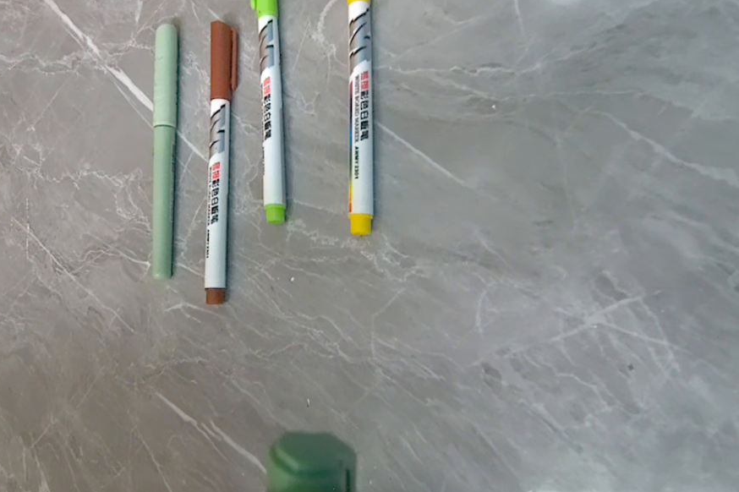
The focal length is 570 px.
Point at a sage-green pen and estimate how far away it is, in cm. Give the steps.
Location: (166, 77)
Endpoints: (163, 278), (166, 23)
Span in pixels = sqrt((166 - 163)**2 + (278 - 23)**2) = 255 px
Actual span ~ 13.8 cm
Distance = focal length * actual span / span in pixels = 570 * 13.8 / 255 = 30.8 cm
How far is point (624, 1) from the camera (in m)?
0.209
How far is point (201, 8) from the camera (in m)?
0.334
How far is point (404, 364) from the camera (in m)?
0.236
